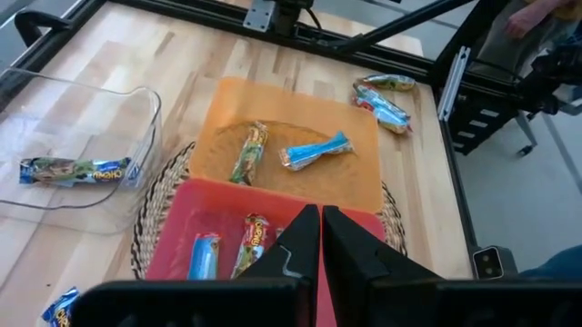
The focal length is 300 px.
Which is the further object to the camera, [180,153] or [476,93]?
[476,93]

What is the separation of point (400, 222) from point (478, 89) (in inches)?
16.92

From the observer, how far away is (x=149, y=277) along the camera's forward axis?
286 millimetres

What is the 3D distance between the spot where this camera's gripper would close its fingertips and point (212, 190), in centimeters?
26.9

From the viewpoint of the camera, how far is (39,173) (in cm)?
36.2

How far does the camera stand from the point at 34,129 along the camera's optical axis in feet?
1.353

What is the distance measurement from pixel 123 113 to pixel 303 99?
0.931 ft

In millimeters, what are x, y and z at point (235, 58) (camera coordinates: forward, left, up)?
(581, 113, 214)

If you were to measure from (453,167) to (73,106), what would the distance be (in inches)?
25.63

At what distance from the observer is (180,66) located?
1.763ft

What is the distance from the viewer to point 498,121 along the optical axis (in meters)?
0.721

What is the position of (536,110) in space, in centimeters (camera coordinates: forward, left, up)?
(70.5, -58.7, 13.6)

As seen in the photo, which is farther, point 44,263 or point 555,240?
point 555,240

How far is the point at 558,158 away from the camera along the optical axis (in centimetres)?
201.7

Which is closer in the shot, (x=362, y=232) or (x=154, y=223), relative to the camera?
(x=362, y=232)

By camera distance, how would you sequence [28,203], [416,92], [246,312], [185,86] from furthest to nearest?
[416,92], [185,86], [28,203], [246,312]

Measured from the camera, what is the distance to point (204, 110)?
0.497 meters

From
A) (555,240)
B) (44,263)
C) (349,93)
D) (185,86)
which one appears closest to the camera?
(44,263)

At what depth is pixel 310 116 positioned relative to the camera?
1.635 ft

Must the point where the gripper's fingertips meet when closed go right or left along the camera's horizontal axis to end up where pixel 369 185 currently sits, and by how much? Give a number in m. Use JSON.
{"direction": "right", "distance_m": 0.101}

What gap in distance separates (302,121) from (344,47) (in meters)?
0.233

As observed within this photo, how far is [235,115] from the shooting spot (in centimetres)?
49.8

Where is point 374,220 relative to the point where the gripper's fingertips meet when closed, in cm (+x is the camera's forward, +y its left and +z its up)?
(26.1, -9.2, -4.9)

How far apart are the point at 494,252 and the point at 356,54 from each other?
46.4 centimetres

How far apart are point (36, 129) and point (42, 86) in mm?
85

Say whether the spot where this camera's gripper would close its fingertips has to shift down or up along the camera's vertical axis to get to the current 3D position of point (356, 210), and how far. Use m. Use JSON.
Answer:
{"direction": "down", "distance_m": 0.036}

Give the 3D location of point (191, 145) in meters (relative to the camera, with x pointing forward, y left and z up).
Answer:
(0.448, 0.155, 0.032)
